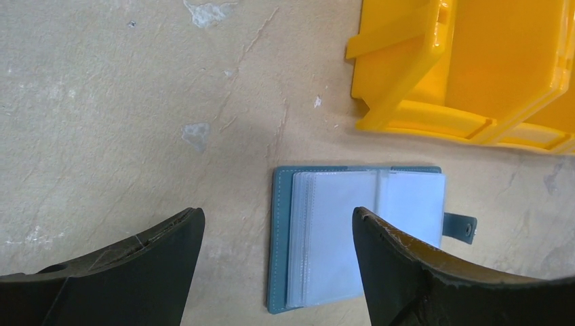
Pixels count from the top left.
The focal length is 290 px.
distance camera point (91, 269)
[A] 113 mm
[B] 69 mm
B
I want to know how far the orange three-compartment bin seen at (474, 61) is from the camera.
[A] 153 mm
[B] 227 mm
B
Point (66, 238): more than 80 mm from the lens or not?
[A] Yes
[B] No
A
is point (193, 173) closer than 88 mm to the camera
[A] Yes
[B] No
B
What depth does the camera see point (123, 15) at?
[A] 71 mm
[B] 149 mm
[C] 313 mm
[D] 34 mm
B
